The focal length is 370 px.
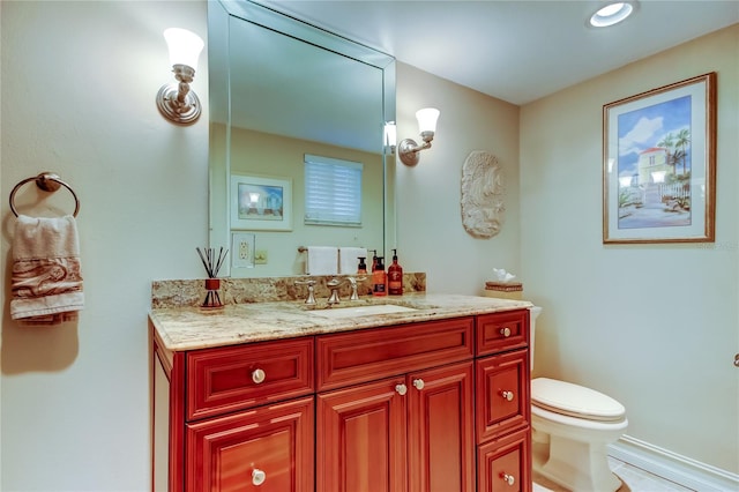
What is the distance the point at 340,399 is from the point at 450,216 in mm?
1441

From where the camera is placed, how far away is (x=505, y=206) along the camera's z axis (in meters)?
2.52

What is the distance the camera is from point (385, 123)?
2.01 m

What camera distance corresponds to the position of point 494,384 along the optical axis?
148 cm

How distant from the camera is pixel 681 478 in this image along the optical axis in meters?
1.84

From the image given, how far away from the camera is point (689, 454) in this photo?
1841 millimetres

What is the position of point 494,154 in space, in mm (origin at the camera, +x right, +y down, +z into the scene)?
(849, -622, 2475)

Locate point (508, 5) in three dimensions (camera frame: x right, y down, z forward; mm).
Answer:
(597, -1034, 1567)

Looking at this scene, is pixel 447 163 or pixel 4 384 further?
pixel 447 163

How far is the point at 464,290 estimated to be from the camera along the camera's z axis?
2289 millimetres

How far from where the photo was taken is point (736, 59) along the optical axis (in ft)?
5.60

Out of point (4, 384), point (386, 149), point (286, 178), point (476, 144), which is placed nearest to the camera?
point (4, 384)

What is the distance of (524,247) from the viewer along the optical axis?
8.54ft

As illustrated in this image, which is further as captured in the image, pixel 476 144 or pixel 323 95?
pixel 476 144

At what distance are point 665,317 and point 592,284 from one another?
0.39m

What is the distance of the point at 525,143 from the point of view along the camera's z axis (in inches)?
102

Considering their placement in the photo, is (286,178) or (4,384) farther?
(286,178)

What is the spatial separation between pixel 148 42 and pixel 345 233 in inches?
43.7

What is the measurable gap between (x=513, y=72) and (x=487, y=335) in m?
1.58

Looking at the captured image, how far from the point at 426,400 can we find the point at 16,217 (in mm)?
1445

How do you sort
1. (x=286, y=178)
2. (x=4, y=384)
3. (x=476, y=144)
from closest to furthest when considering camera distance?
(x=4, y=384), (x=286, y=178), (x=476, y=144)

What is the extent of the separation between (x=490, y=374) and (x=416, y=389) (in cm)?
38

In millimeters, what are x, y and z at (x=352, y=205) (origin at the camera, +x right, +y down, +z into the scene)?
(-87, -213, 1899)
